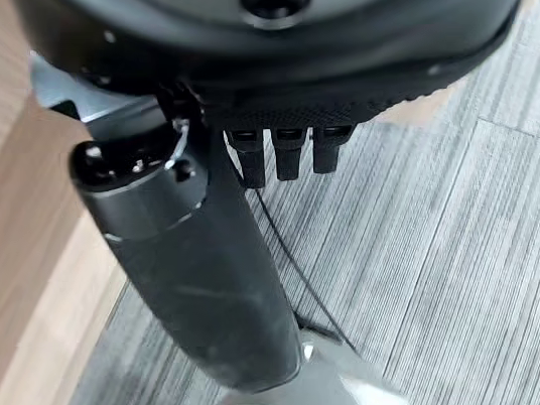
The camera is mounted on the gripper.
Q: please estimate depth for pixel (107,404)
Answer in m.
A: 0.548
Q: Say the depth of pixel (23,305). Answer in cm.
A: 51.2
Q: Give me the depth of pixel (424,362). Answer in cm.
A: 53.8
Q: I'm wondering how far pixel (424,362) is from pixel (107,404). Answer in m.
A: 0.586
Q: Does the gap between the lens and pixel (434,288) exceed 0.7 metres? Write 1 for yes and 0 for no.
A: 0
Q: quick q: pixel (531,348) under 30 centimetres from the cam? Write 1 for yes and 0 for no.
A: 0
